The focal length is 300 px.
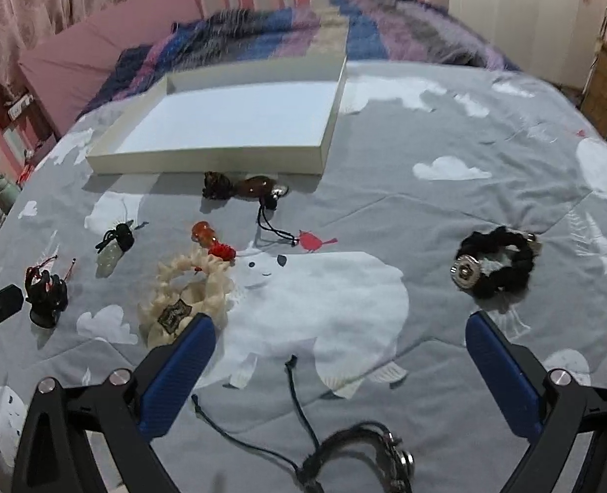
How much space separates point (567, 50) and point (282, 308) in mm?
3056

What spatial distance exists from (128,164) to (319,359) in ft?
1.031

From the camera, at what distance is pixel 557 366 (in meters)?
0.145

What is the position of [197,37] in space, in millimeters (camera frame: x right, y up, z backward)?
(-673, 1213, -1421)

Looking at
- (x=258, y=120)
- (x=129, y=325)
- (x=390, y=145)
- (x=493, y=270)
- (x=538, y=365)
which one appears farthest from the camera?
(x=258, y=120)

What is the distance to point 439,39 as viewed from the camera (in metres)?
1.053

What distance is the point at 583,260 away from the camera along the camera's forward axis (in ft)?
0.605

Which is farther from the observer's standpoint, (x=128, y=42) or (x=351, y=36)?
(x=128, y=42)

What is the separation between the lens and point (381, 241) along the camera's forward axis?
23.1 cm

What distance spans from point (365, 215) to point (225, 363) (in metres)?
0.160

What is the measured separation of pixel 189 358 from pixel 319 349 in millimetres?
112

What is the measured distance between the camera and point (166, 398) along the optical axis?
7.5 cm

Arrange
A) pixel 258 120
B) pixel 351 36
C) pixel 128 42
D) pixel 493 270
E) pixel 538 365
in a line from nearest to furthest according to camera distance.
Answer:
pixel 538 365, pixel 493 270, pixel 258 120, pixel 351 36, pixel 128 42

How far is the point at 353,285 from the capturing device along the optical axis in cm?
21.3

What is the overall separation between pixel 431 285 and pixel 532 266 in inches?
3.18

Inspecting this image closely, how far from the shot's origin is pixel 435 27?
1177mm

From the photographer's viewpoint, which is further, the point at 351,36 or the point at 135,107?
the point at 351,36

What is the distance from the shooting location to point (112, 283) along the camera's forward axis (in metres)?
0.243

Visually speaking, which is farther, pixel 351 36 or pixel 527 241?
pixel 351 36

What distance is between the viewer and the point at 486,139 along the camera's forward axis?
28.9 cm

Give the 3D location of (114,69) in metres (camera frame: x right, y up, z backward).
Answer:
(-1.181, 1.019, -1.341)

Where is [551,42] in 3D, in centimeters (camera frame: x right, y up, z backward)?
(201.4, 168.0, -143.2)

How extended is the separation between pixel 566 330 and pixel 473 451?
0.115m
